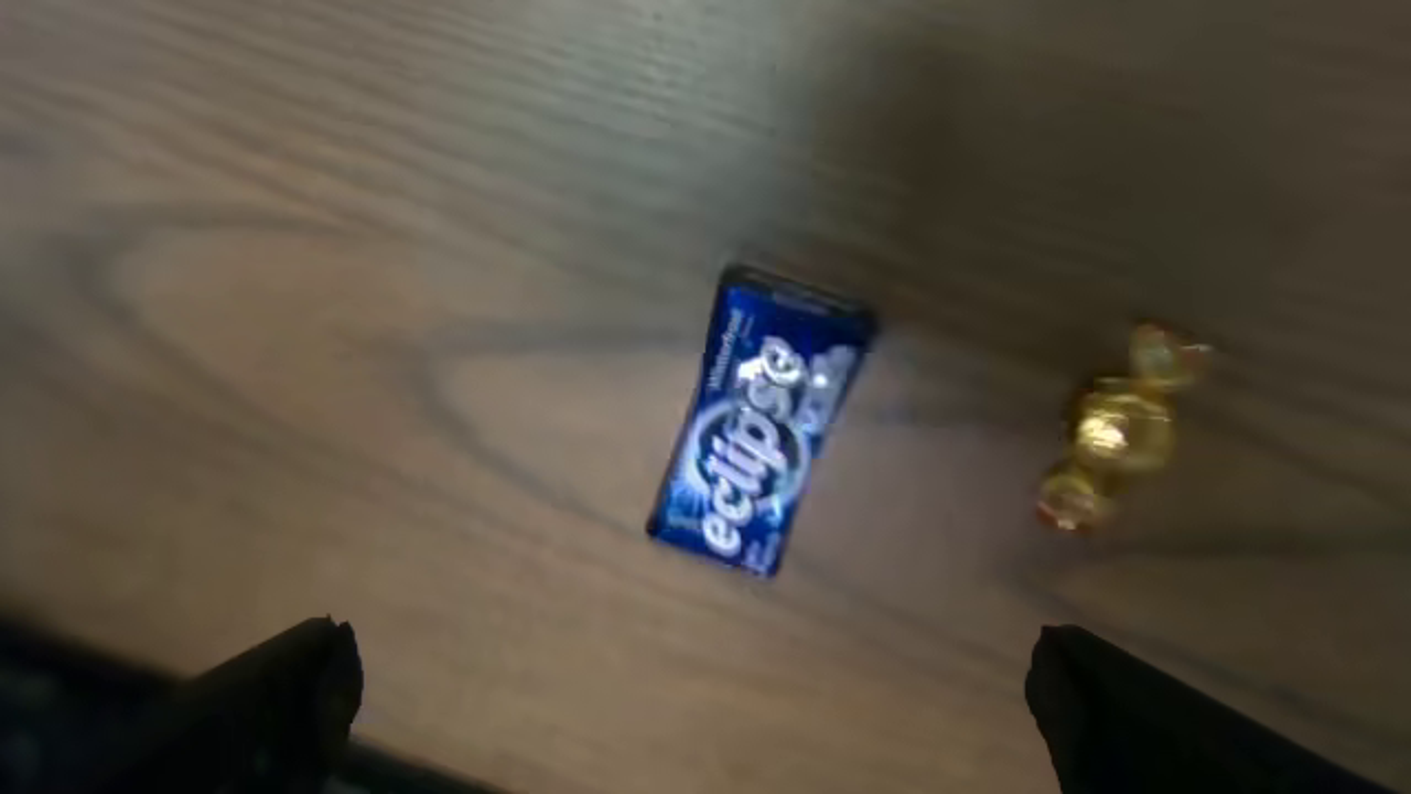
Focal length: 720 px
Do you know how wide the blue mint pack is in centimeters?
Answer: About 3.7 centimetres, judging by the image.
What's the depth to the gold-wrapped candy in centimeters?
Answer: The gold-wrapped candy sits about 17.4 centimetres away.
What is the distance between the camera and the blue mint pack in centimeters?
Answer: The depth is 19.7 centimetres.
Please tell me how long the blue mint pack is. Give it in centimeters.
Answer: Probably 8.2 centimetres.
Estimate how far the blue mint pack at column 759, row 451 lies from the gold-wrapped candy at column 1121, row 426 in the physical scene. Give it in centimeters.
Answer: Straight line: 8.9 centimetres.
